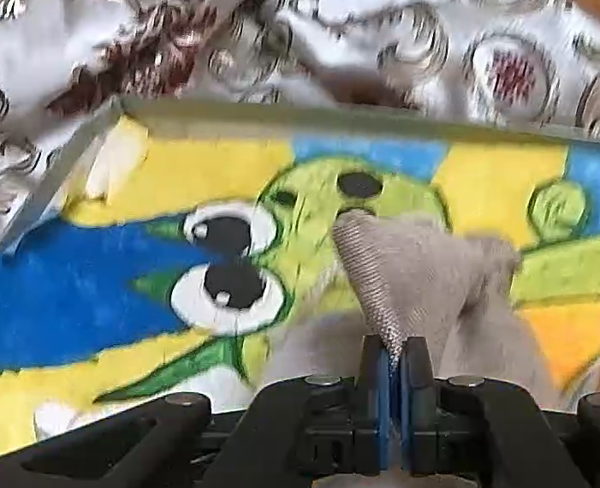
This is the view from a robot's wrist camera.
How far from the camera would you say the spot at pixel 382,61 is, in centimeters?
47.5 centimeters

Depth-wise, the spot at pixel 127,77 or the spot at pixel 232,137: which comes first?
the spot at pixel 232,137

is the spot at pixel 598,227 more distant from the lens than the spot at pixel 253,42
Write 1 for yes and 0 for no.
0

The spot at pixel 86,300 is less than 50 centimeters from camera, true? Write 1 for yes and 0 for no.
1

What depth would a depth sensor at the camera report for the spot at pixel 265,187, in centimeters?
35.3 centimeters

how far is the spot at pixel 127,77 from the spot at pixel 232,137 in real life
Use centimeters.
13.0 centimeters

